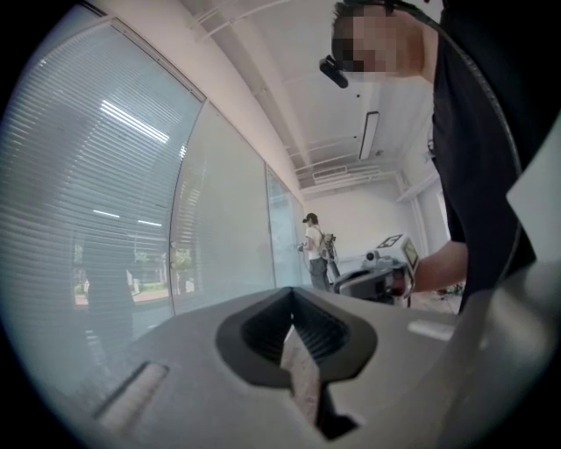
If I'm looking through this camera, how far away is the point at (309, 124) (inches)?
87.2 inches

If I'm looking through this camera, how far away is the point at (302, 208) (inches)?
139.4 inches

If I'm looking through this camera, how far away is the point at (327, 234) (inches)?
77.9 inches

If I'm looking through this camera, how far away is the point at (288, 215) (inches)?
88.0 inches

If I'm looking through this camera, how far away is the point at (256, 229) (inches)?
48.2 inches

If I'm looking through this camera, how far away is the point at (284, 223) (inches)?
77.9 inches

